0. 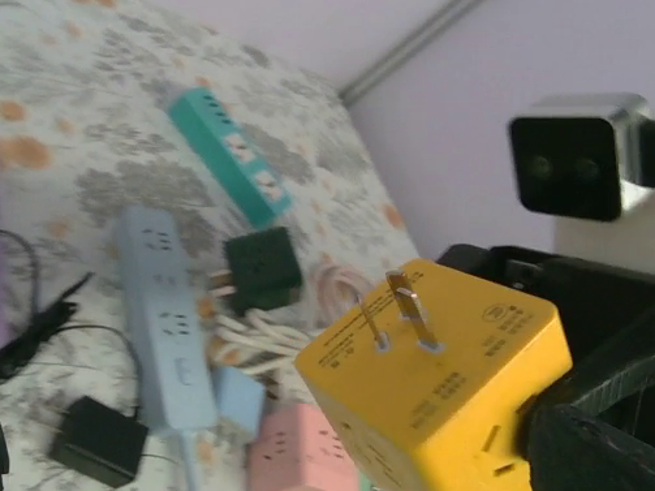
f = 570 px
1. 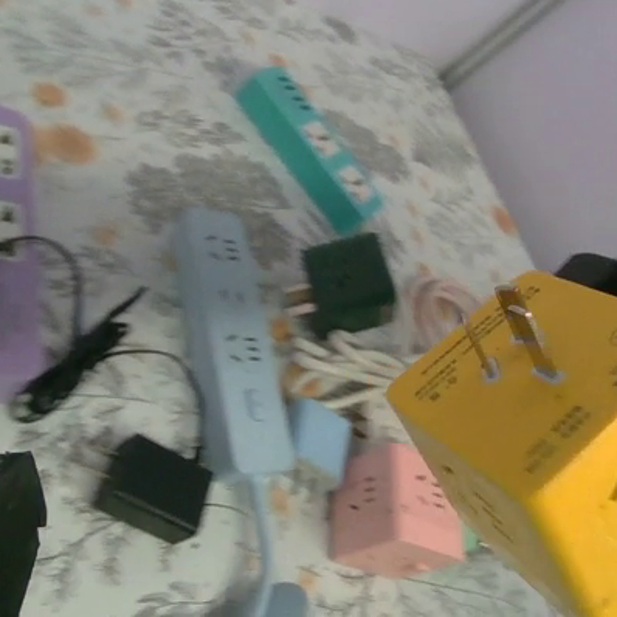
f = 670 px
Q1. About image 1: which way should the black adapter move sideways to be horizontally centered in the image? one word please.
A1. Right

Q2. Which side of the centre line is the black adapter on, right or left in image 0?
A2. Left

